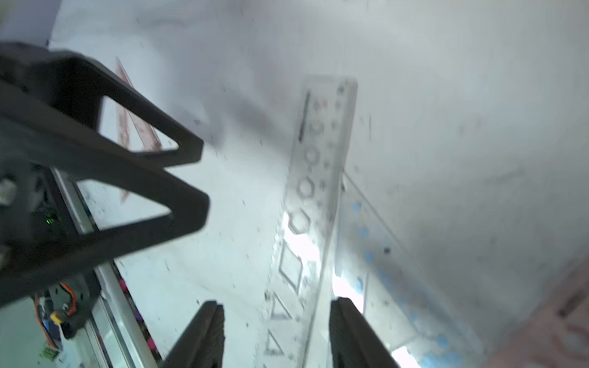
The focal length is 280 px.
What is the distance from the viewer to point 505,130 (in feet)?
0.376

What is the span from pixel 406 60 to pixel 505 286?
0.096m

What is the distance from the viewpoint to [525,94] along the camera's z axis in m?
0.111

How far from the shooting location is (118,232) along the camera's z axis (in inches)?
3.88

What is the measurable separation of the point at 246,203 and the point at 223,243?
0.031m

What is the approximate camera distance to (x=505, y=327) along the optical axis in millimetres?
118

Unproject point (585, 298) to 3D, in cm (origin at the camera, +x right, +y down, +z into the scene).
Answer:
(9.9, 3.6, 10.7)

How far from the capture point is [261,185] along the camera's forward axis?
17.1cm

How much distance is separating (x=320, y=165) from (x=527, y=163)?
0.278 ft

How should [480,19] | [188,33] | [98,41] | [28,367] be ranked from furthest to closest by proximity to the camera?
[28,367] → [98,41] → [188,33] → [480,19]

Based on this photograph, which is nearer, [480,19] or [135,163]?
[135,163]

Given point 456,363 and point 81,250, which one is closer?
point 81,250

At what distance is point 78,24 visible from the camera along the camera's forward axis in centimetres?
29.8

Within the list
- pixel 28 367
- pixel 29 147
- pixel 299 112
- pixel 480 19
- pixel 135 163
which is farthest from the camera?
pixel 28 367

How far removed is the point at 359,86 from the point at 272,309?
127 mm

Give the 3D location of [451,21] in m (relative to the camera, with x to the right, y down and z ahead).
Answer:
(0.069, -0.067, 0.121)

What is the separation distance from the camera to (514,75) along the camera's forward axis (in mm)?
112

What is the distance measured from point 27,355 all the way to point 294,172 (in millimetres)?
429

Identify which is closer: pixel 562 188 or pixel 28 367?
pixel 562 188

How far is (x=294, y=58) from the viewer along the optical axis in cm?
15.9

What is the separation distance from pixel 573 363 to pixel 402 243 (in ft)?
0.203

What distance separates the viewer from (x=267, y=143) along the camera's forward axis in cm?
16.9

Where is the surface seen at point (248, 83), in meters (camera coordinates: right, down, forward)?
(-0.031, -0.062, 0.175)
